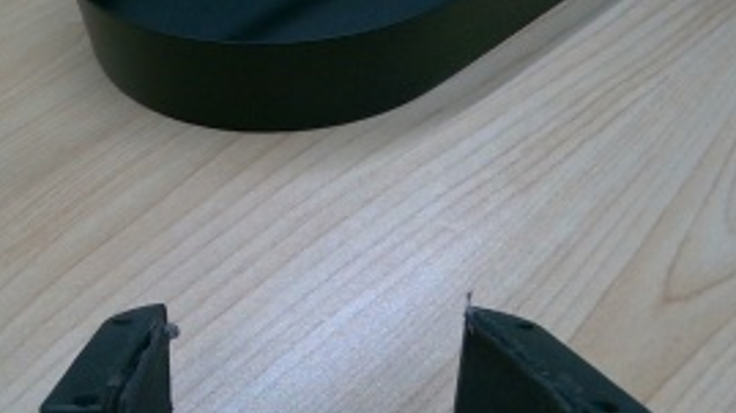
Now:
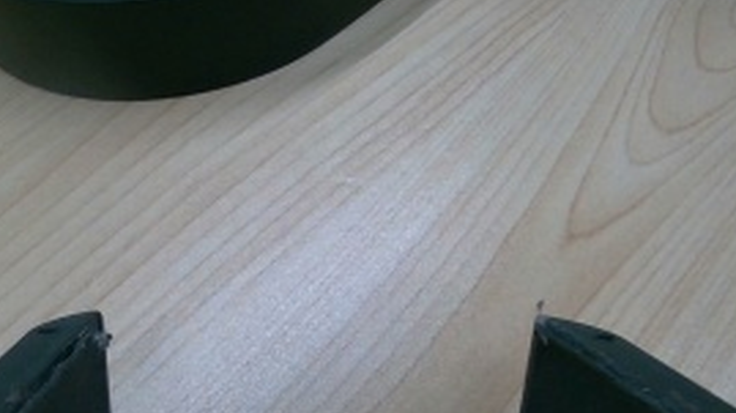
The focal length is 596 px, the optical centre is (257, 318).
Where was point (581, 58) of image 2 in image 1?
[682, 125]
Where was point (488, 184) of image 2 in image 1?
[587, 241]
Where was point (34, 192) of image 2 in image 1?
[153, 211]
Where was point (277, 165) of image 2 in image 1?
[383, 205]
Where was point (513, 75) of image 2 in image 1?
[613, 136]
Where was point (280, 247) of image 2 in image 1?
[385, 284]
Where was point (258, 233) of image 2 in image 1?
[364, 269]
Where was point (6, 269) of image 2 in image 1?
[127, 281]
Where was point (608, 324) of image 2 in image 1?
[702, 387]
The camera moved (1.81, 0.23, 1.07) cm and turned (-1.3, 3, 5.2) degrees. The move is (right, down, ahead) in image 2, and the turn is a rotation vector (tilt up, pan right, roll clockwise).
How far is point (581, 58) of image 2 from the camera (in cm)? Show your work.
Same point in image 1: (682, 125)
Lens distortion: small
With the camera's turn undone = (682, 125) rotated by (1.3, -3, -5.2) degrees = (621, 81)
Disparity in x = 621 − 581 = 40 px
Pixels from centre = 621 − 257 = 364 px
Depth = (focal length × move right − pixels from centre × move ahead) ÷ disparity = (596 × 1.81 − 364 × 1.07) ÷ 40 = (1078.76 − 389.48) ÷ 40 = 689.28 ÷ 40 = 17.2 cm
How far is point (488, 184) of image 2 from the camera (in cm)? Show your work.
Same point in image 1: (587, 241)
Lens distortion: small
With the camera's turn undone = (587, 241) rotated by (1.3, -3, -5.2) degrees = (540, 202)
Disparity in x = 540 − 488 = 52 px
Pixels from centre = 540 − 257 = 283 px
Depth = (focal length × move right − pixels from centre × move ahead) ÷ disparity = (596 × 1.81 − 283 × 1.07) ÷ 52 = (1078.76 − 302.81) ÷ 52 = 775.95 ÷ 52 = 14.9 cm
